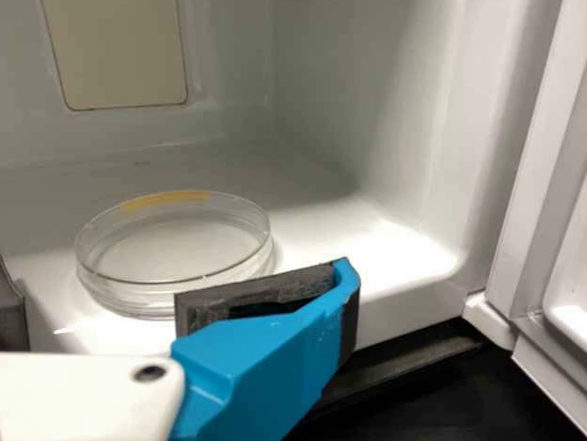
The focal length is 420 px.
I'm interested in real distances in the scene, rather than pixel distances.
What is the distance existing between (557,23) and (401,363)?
0.175m

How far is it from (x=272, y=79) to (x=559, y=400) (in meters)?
0.361

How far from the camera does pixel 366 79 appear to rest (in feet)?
0.944

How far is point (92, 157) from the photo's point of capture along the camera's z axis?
406mm

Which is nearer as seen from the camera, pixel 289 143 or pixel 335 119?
pixel 335 119

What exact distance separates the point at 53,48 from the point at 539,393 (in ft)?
1.434

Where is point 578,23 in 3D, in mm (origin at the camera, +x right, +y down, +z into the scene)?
(104, -72, 154)

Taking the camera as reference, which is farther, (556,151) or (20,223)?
(20,223)

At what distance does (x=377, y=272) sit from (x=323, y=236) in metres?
0.051

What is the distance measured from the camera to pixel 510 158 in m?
0.198

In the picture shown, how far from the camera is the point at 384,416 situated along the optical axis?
0.769ft

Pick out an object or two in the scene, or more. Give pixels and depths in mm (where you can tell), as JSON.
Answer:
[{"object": "petri dish", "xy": [172, 237]}, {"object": "open incubator", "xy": [369, 109], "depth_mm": 290}]

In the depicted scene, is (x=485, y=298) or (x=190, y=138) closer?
(x=485, y=298)

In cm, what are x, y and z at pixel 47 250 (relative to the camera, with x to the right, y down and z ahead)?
(-14.6, 1.8, 25.2)

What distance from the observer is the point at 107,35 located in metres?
0.367

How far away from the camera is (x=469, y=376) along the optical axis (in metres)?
0.253

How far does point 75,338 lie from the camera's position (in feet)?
0.614

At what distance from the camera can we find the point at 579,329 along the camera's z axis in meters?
0.168
